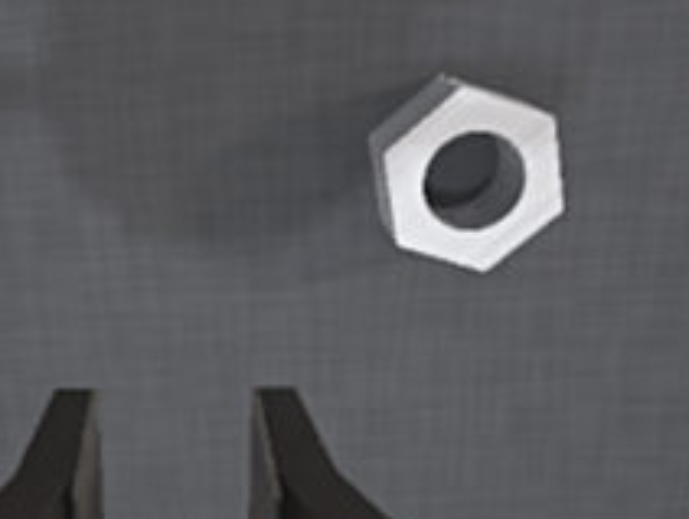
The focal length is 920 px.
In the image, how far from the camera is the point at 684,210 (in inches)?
8.37

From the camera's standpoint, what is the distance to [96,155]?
0.613 feet

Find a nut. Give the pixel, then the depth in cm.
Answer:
[491,210], 19.5 cm

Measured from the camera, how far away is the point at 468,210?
0.657ft

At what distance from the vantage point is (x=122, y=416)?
8.18 inches
